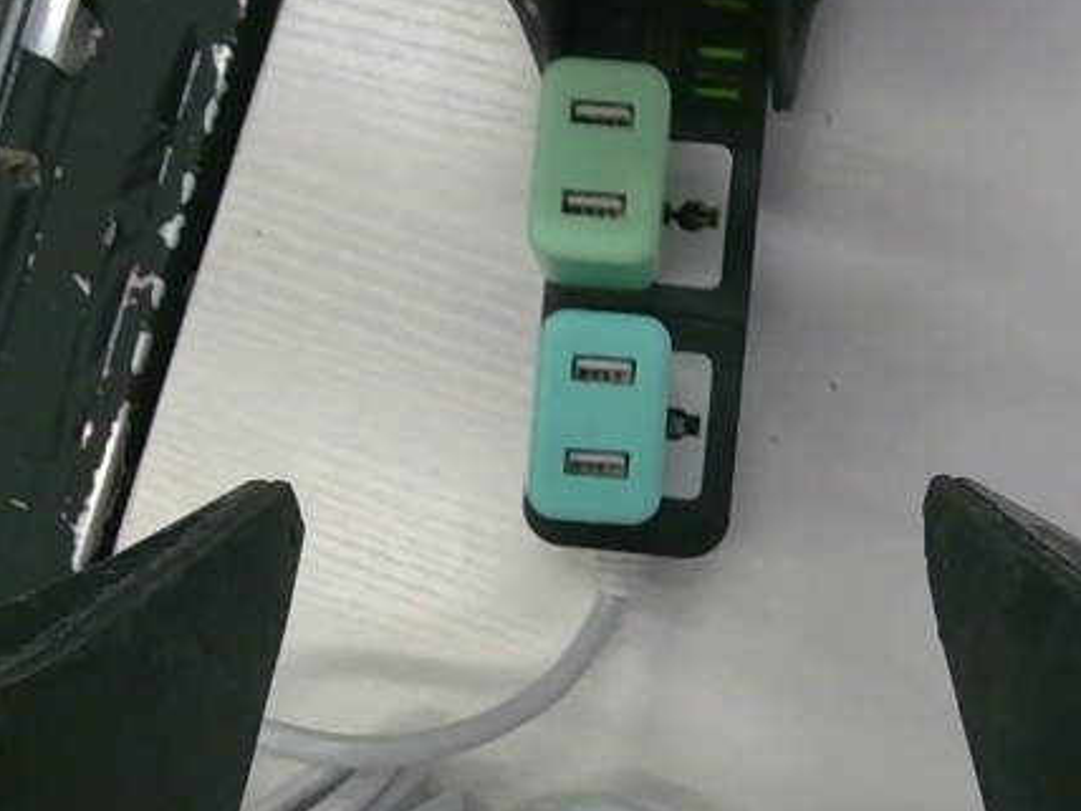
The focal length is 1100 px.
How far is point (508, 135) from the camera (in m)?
0.292
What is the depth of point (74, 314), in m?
0.297
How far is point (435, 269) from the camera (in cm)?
29.2
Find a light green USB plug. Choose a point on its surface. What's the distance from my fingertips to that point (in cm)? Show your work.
Where the fingertips would meet: pixel (603, 498), depth ~ 15.0 cm
Light green USB plug: pixel (602, 94), depth ~ 21.5 cm
Forward = object depth - fingertip depth = 21.5 - 15.0 = 6.5 cm
Right of the fingertips ~ -0.1 cm
Down from the fingertips ~ -7.2 cm
Total distance = sqrt(forward**2 + right**2 + down**2) = sqrt(6.5**2 + (-0.1)**2 + (-7.2)**2) = 9.7 cm
